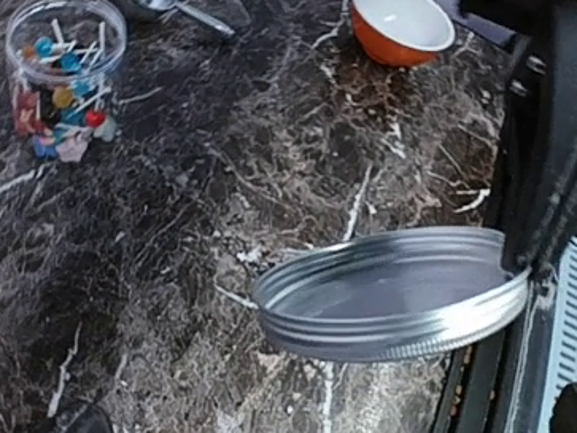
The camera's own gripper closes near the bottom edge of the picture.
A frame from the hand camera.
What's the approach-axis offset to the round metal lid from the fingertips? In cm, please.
Approximately 7.6cm.
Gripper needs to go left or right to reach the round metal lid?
Confirmed: right.
